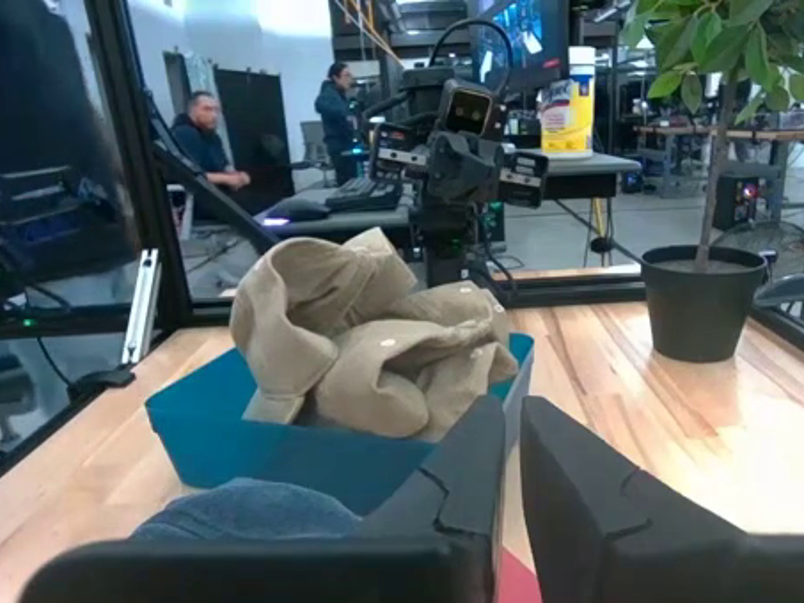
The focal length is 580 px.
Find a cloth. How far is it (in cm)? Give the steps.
Location: (252, 511)
Edge pixels: (164, 509), (346, 509)
Span in the image = 346 − 164 = 182 px
Physical span ≈ 5.9 cm
Depth = focal length × physical span ÷ span in the image = 580 × 5.9 ÷ 182 = 18.8 cm
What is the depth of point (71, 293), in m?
0.81
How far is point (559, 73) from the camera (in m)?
1.04
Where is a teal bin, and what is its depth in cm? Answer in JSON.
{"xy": [346, 463], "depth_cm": 36.5}
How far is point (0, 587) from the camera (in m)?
0.34
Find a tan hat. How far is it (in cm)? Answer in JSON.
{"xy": [291, 355], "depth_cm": 33.9}
